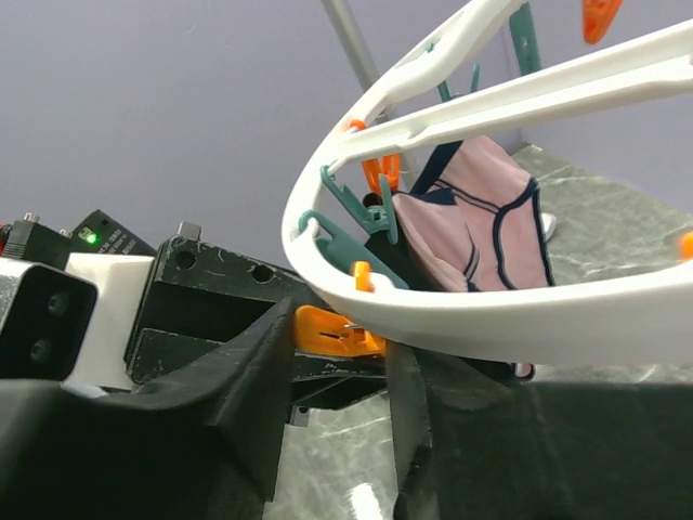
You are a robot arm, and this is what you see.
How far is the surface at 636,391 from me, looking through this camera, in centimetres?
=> 3.3cm.
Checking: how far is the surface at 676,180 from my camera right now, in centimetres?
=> 57.7cm.
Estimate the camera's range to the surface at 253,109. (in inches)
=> 26.3in.
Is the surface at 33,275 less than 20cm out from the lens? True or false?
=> True.
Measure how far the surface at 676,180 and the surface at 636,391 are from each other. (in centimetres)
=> 69.7cm.
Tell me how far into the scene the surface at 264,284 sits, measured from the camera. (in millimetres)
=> 185mm.
